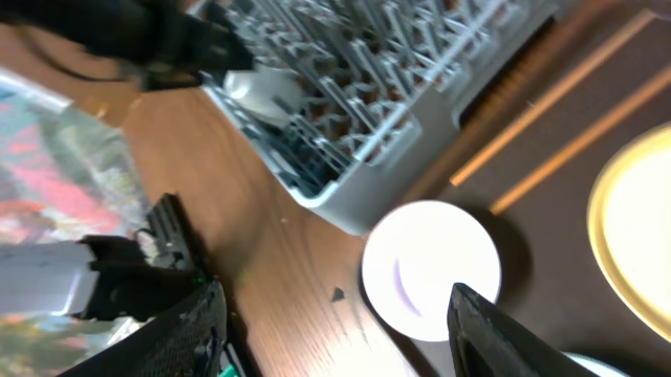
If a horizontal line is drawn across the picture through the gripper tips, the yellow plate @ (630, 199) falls above it.
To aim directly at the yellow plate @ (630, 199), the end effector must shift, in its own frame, down.
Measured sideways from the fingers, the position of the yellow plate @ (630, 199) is 245 millimeters right.
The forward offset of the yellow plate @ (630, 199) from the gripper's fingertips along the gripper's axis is 179 millimeters.
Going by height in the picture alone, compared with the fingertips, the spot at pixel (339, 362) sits lower.
